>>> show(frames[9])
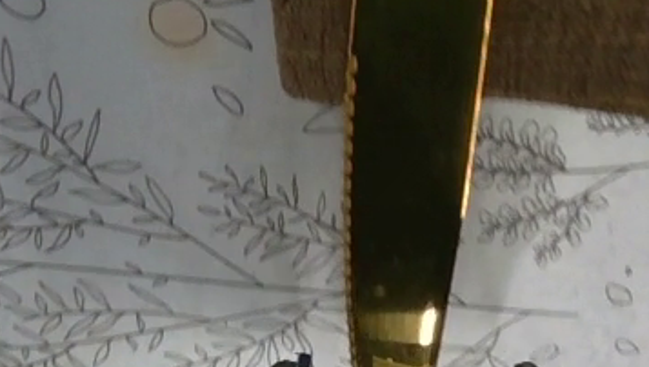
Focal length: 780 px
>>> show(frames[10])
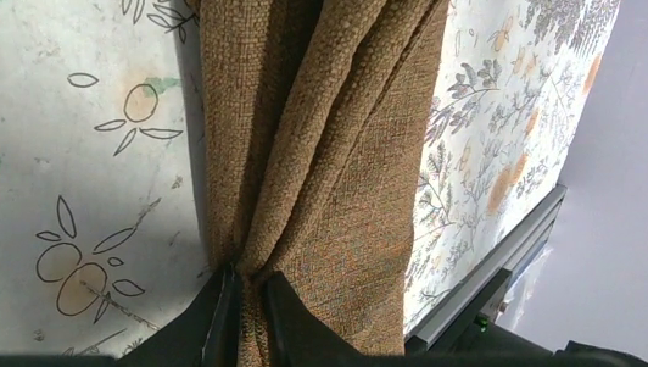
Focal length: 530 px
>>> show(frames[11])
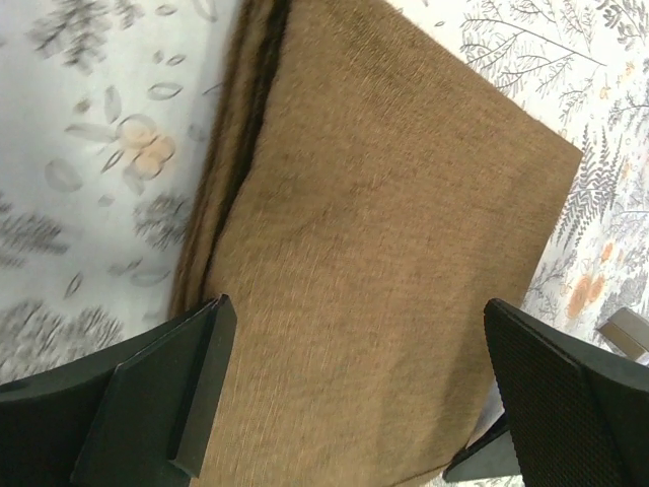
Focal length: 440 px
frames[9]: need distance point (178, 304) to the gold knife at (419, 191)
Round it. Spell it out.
Seven centimetres.
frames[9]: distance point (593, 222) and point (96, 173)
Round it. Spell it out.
Nine centimetres.
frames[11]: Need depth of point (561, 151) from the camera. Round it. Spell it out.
Twenty-eight centimetres.
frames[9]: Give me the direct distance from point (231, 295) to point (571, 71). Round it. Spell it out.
Eight centimetres.
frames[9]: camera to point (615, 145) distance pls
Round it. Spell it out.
Fourteen centimetres.
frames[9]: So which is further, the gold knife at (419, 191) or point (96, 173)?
Point (96, 173).
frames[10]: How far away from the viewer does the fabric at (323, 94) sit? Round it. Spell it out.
Twelve centimetres.
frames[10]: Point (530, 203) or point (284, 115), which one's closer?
Point (284, 115).
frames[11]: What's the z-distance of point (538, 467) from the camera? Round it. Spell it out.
Ten centimetres.
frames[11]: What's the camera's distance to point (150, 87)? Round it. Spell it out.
Thirteen centimetres.
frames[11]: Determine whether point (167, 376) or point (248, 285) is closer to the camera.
Point (167, 376).
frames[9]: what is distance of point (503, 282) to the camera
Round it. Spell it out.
Fifteen centimetres.
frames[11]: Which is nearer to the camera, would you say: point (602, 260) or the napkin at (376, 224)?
The napkin at (376, 224).
